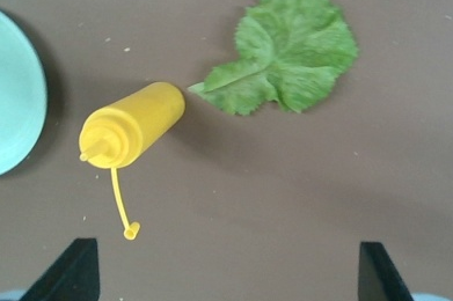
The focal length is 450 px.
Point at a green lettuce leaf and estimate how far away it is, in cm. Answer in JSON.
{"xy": [297, 45], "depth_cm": 44.2}
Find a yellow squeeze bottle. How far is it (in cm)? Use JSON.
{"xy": [116, 133], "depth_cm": 32.4}
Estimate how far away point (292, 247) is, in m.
0.490
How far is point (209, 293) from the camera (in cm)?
51.0
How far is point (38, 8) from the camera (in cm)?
46.9
